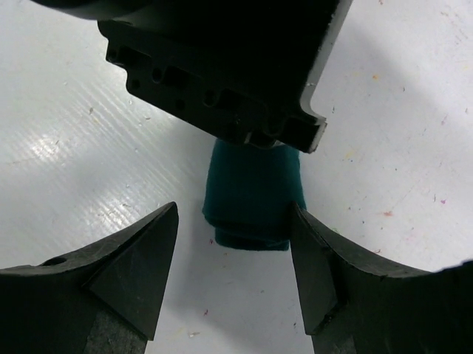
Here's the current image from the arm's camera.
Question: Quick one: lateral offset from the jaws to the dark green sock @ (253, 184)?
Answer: 1.1 centimetres right

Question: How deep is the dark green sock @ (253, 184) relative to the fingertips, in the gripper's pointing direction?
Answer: 1.1 centimetres

